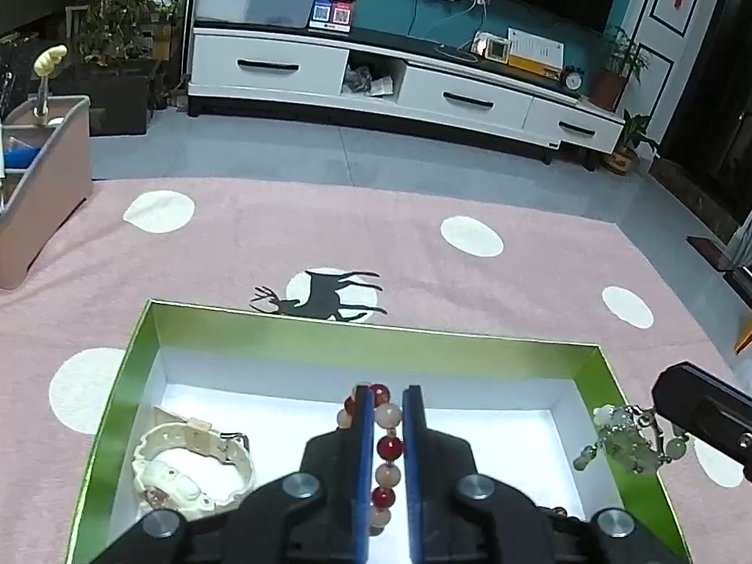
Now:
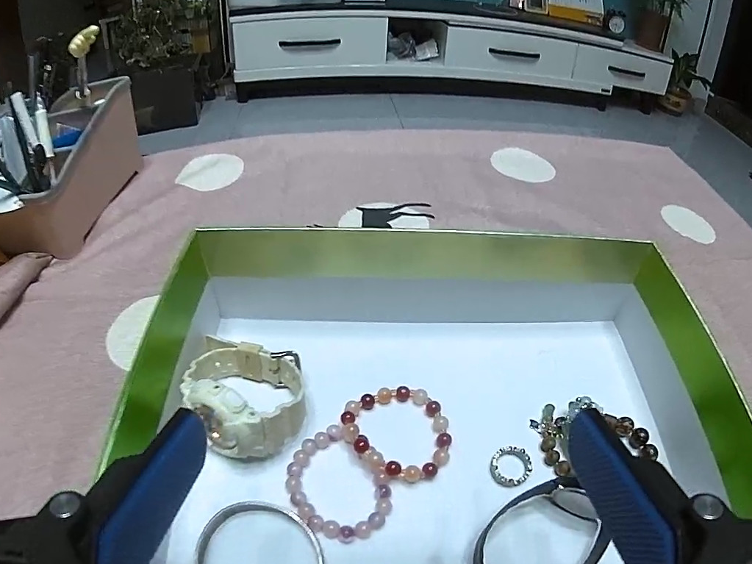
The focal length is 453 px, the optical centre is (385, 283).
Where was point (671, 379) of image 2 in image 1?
[602, 473]
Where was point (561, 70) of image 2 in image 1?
[512, 121]
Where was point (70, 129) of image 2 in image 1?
[23, 146]
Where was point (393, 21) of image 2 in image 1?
[353, 54]
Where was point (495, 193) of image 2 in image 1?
[443, 266]
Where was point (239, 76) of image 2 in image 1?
[193, 89]
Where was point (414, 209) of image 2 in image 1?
[363, 279]
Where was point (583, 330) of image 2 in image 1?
[520, 418]
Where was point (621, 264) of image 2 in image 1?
[564, 363]
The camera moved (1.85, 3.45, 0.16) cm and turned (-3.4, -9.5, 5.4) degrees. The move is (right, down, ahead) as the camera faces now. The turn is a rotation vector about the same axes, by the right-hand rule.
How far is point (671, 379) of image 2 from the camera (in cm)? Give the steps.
Match in image 1: (602, 473)
Lens distortion: too large to triangulate
Estimated depth ≈ 21.9 cm
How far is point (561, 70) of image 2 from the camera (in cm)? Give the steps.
Match in image 1: (512, 121)
Lens distortion: too large to triangulate
Estimated depth ≈ 172.0 cm
